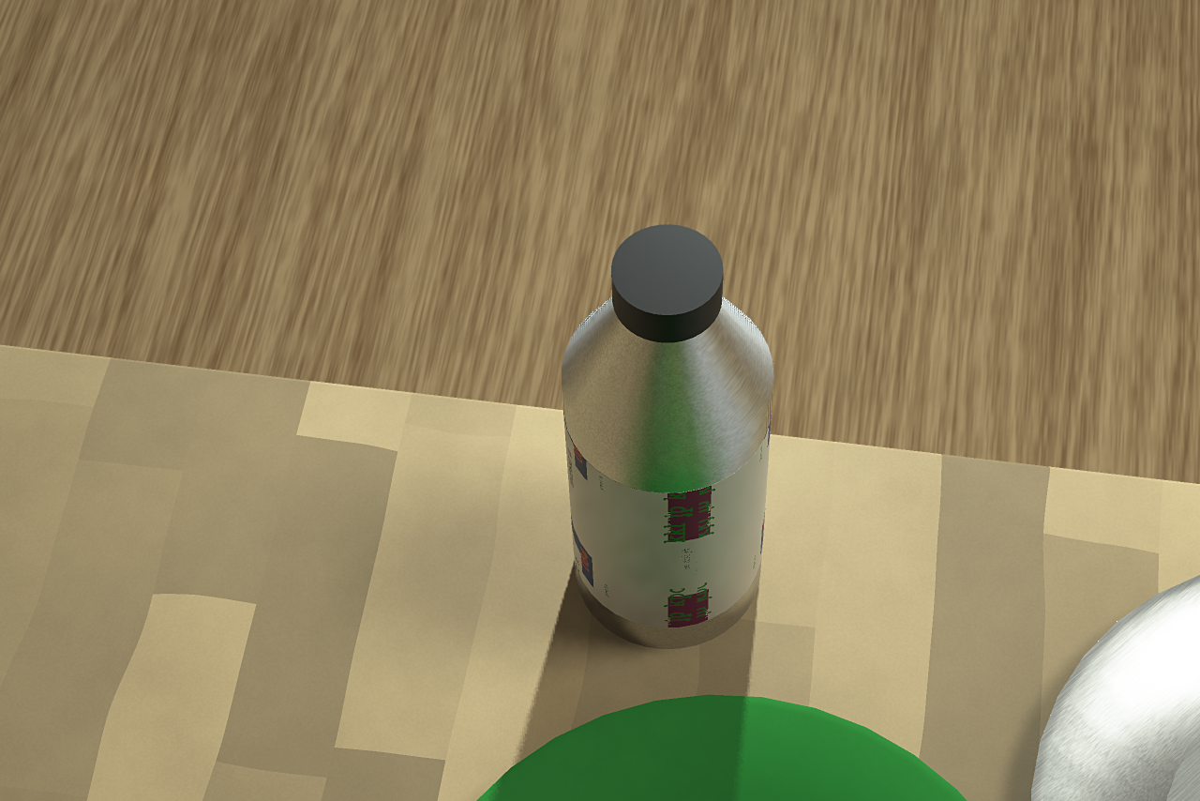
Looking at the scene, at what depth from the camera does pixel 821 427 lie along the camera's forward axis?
178.8 cm

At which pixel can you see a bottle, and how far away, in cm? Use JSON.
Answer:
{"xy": [667, 445], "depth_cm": 64.2}

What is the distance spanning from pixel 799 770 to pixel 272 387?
230mm

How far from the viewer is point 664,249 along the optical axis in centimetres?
62.3

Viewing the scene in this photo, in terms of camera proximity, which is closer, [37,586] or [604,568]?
[604,568]

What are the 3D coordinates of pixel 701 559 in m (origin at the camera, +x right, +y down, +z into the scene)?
(0.030, 0.048, 0.695)

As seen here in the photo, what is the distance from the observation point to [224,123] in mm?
1969

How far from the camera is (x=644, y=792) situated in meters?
0.702

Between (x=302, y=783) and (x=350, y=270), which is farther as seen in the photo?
(x=350, y=270)

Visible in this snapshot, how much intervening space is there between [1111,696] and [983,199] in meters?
1.228

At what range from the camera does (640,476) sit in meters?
0.653

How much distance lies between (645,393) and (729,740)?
0.422 ft

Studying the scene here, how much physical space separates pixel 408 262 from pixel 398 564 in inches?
44.88

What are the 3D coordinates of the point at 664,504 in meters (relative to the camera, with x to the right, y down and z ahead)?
(0.018, 0.030, 0.664)

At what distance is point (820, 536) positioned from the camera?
76.2 centimetres

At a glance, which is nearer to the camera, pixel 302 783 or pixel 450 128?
pixel 302 783

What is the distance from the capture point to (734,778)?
2.308 feet

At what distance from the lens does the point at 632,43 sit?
200.6 centimetres
